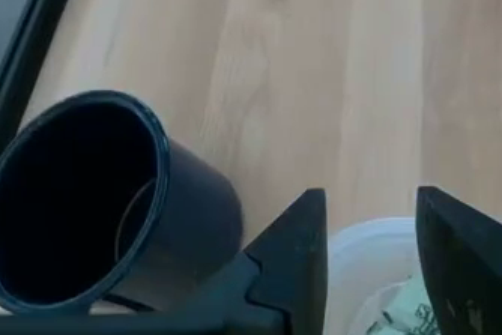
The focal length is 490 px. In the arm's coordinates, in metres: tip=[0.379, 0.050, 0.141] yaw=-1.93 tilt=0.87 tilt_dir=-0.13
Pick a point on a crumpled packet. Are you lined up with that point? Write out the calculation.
Crumpled packet: at (402, 331)
Spot straight below the gripper: (426, 296)
Gap right in the image ~ -0.011 m
Gap up in the image ~ -0.016 m
Image right, in the arm's axes = (cos(yaw), sin(yaw)) = (cos(-1.93), sin(-1.93)) = (-0.352, -0.936)
Image up, in the arm's axes = (-sin(yaw), cos(yaw)) = (0.936, -0.352)
Move = gap right * image right + gap up * image up = -0.011 * (-0.352, -0.936) + (-0.016) * (0.936, -0.352) = (-0.011, 0.016) m
New position = tip + move = (0.379, 0.050) + (-0.011, 0.016) = (0.368, 0.066) m
Distance to move = sqrt((-0.011)**2 + 0.016**2) = 0.019 m
Lined up (within 0.02 m)? 0.019 < 0.02, so yes
